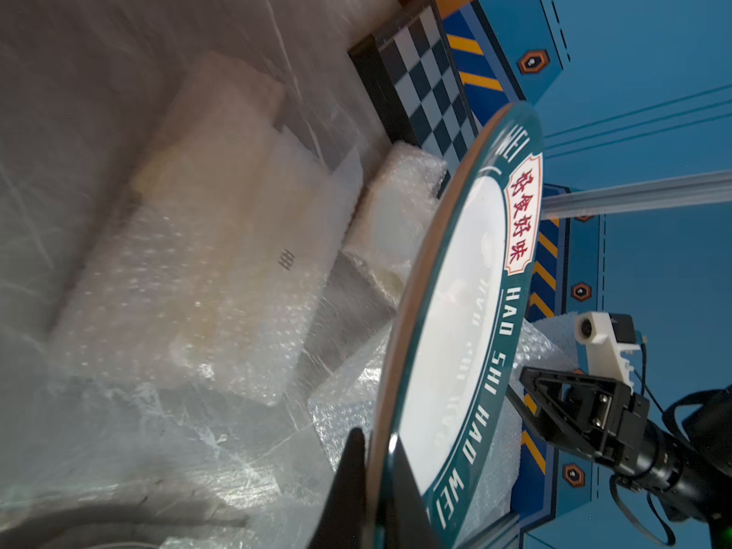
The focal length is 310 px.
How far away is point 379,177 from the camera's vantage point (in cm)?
34.1

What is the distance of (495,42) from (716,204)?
22.89 inches

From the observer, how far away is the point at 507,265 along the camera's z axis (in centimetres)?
19.9

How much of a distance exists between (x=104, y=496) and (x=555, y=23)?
2.104 feet

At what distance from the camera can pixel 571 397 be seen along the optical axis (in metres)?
0.29

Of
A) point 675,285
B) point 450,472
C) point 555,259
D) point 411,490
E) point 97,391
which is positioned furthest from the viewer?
point 555,259

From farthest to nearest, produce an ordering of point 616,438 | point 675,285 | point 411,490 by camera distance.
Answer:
1. point 675,285
2. point 616,438
3. point 411,490

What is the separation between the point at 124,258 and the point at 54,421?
0.10 metres

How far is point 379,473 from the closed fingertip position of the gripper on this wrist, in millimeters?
26

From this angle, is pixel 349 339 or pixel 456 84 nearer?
pixel 349 339

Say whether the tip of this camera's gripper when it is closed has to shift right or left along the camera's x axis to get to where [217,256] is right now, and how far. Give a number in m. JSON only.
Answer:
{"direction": "left", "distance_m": 0.099}

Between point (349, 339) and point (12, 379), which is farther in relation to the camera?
point (349, 339)

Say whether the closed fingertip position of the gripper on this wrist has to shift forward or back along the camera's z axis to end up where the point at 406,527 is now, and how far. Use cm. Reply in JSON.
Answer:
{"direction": "back", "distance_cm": 3.5}

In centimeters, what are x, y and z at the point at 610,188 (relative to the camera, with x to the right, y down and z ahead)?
(57.7, -19.1, 70.4)

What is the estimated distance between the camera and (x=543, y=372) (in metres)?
0.30

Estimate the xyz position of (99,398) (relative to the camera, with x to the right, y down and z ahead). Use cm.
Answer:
(-16.5, 7.2, 19.6)

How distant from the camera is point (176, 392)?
22.5 cm

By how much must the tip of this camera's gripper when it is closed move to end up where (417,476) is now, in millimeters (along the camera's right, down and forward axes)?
(19, 31, 34)

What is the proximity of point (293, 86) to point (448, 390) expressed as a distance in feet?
0.92

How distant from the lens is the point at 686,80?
430mm

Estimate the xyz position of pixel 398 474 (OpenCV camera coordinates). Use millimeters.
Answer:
(8, 43, 72)

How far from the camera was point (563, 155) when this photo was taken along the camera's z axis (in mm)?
638

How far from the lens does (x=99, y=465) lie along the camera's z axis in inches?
7.74

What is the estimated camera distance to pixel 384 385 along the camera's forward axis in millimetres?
72

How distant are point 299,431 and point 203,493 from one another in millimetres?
85

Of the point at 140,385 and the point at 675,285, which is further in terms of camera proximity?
the point at 675,285

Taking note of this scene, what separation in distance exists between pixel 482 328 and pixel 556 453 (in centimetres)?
72.2
